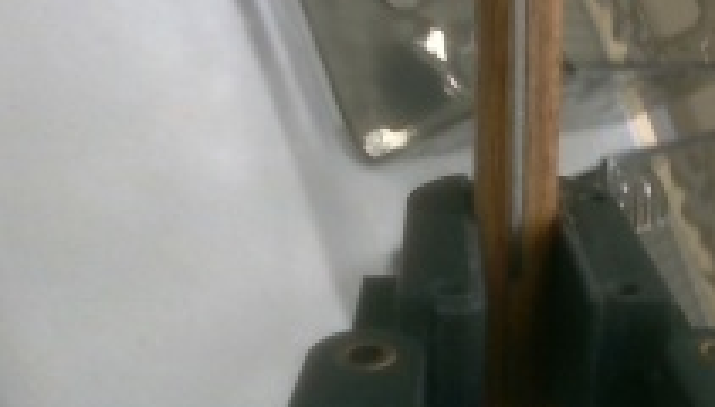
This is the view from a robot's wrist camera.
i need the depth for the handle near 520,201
I'd say 7.7 centimeters.

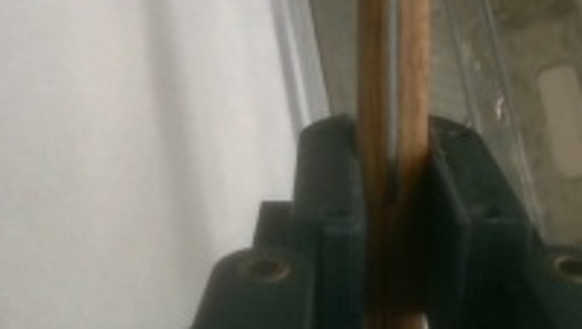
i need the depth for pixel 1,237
I'd say 14.1 centimeters.

